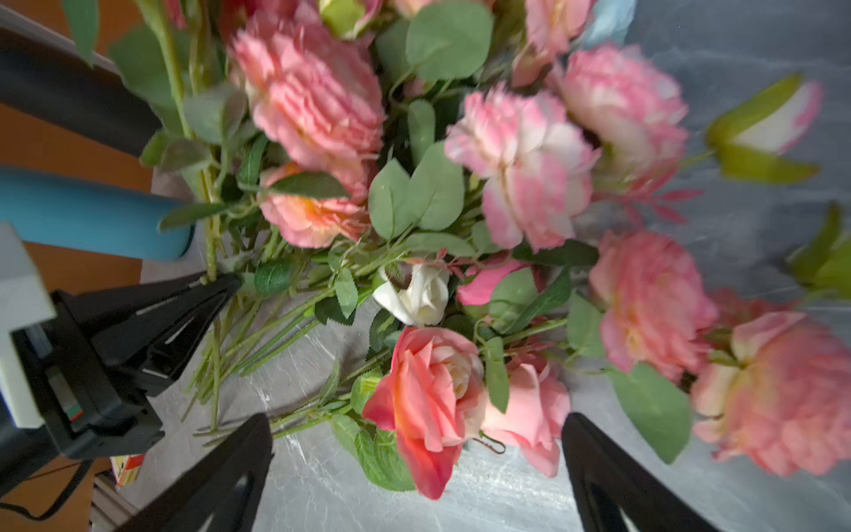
Q: lateral offset of the pink bloom @ (515, 141) from the end effector's fingertips. I need it in centimeters. A rough figure will do. Count right as positive. -> 4
Give me the range from the camera to the pink bloom @ (515, 141). I need it in centimeters. A rough figure will do. -> 12
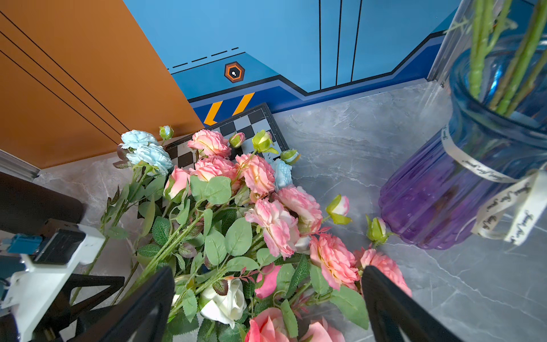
Q: lateral offset of the checkerboard @ (255, 120) from the end effector's fingertips. I need it in centimeters. A rough figure will do. Use signs: + is right. -> -3
Give me the range from the camera to the checkerboard @ (255, 120). I need it in centimeters. A rough figure will do. -> 43
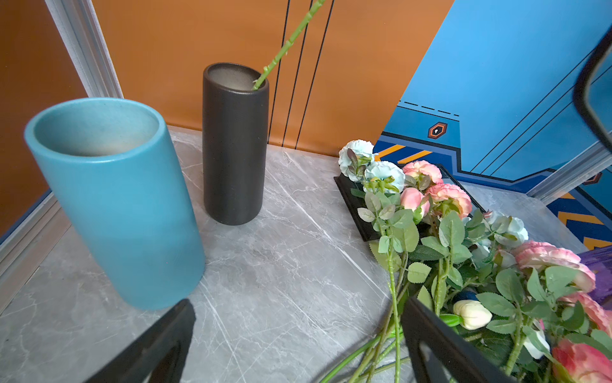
Q: lateral offset of the black vase @ (234, 107) from the end effector's fingertips. I need it in centimeters. A rough figure will do. Count right as positive. -> -7
Give me the range from the camera to the black vase @ (234, 107). I need it in centimeters. A rough figure will do. -> 23
